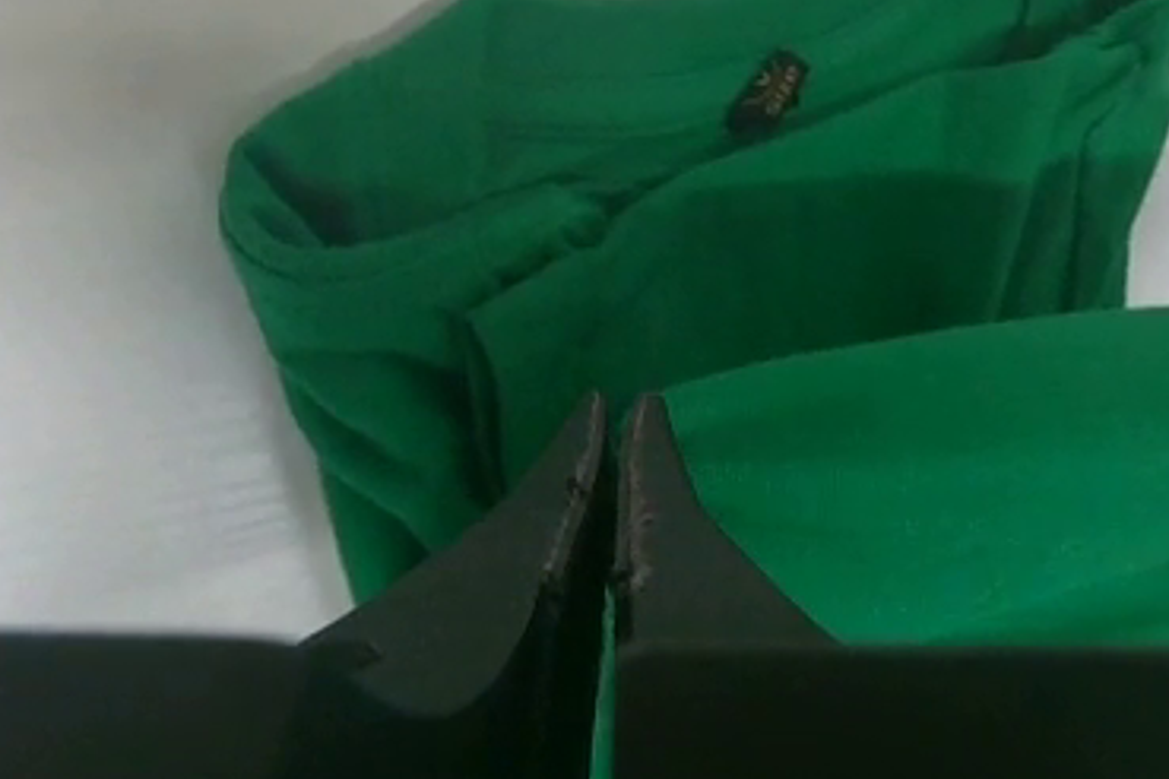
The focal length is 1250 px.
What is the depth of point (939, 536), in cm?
17.9
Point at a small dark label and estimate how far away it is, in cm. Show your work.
Pixel: (761, 90)
Endpoints: (733, 140), (802, 57)
Size in the image = √((802 − 733)² + (140 − 57)²) = 108 px
True size ≈ 2.2 cm
Distance = focal length × true size / size in the image = 1250 × 2.2 / 108 = 25.5 cm
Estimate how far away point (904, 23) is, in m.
0.26
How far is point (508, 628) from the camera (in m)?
0.08
